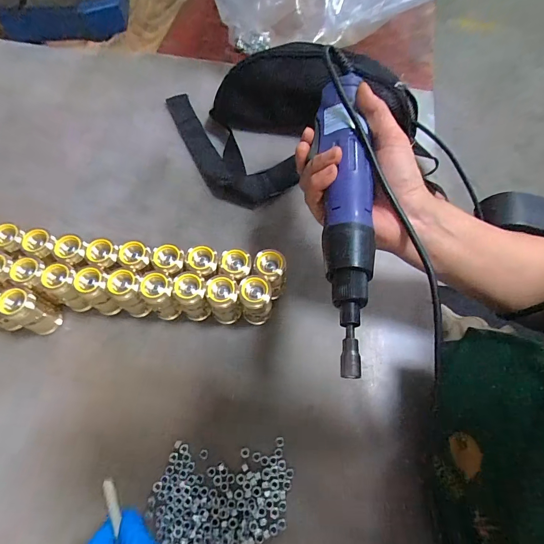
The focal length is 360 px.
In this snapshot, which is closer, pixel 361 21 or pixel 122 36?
pixel 361 21

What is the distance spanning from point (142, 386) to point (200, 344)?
0.069 metres

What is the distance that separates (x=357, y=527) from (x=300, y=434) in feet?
0.284

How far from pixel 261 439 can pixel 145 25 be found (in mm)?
695

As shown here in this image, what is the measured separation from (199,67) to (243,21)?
4.06 inches

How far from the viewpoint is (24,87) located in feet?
1.724

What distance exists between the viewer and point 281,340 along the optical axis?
15.30 inches

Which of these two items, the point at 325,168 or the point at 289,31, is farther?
the point at 289,31

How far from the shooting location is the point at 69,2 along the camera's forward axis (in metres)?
0.584

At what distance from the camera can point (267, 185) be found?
443 millimetres

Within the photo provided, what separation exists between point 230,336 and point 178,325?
57mm

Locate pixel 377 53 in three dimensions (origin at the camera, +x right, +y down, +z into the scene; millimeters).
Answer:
(183, -381, 630)

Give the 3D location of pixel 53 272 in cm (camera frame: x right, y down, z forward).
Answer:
(-21.2, 0.0, 35.0)

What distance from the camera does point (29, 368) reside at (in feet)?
1.211

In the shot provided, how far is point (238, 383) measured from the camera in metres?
0.369

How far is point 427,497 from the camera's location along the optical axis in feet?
1.043

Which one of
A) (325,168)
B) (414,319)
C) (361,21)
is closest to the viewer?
(325,168)

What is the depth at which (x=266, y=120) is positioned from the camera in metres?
0.525

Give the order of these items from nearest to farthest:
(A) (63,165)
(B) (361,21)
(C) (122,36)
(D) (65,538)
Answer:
(D) (65,538) → (A) (63,165) → (B) (361,21) → (C) (122,36)

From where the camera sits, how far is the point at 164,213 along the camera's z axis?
45.7 cm

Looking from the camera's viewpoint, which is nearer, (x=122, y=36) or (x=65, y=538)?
(x=65, y=538)

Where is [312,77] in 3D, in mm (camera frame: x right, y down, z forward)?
(51, -245, 454)

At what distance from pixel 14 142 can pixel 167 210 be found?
0.240 meters
